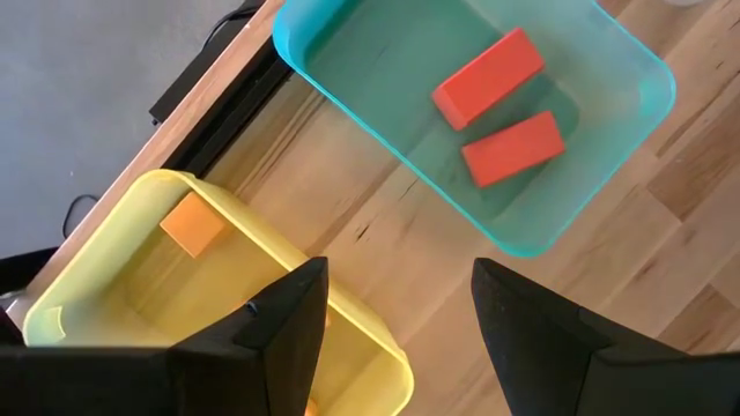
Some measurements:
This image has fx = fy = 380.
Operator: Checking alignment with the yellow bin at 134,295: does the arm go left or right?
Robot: left
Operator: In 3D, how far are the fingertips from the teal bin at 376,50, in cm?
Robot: ~19.1 centimetres
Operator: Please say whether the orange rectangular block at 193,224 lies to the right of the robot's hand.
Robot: no
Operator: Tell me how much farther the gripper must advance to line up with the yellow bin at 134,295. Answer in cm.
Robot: ~12.8 centimetres
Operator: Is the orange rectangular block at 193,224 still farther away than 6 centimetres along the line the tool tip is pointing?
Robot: yes
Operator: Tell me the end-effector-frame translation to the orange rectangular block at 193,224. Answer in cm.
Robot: left by 12.0 centimetres; down by 3.0 centimetres; forward by 11.4 centimetres
